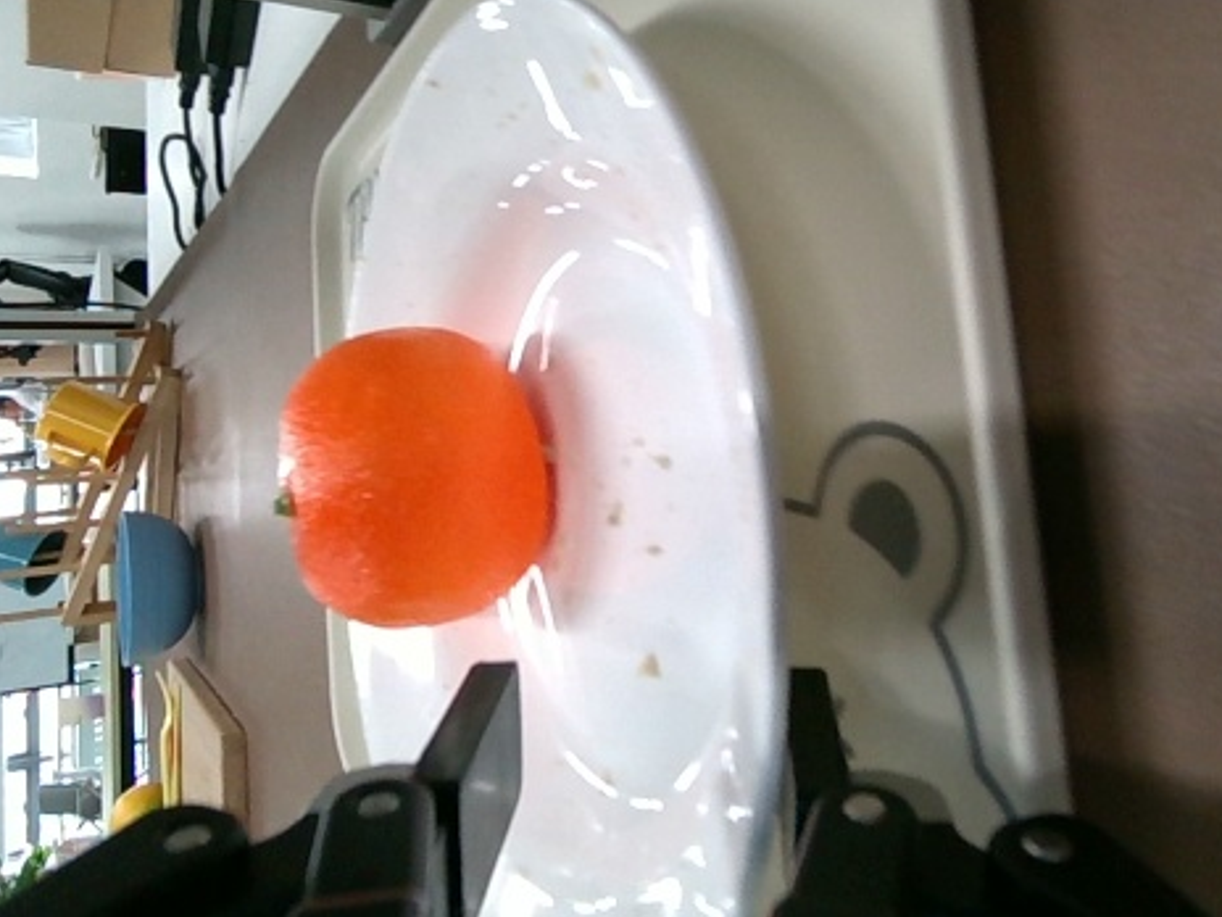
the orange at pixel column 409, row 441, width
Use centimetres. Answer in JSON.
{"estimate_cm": 6.1}
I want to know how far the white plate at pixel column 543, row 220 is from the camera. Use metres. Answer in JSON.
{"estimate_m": 0.247}
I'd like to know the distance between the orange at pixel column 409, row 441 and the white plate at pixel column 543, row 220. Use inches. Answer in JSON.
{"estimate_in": 2.4}
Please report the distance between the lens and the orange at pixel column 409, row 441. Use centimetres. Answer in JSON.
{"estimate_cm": 23.3}
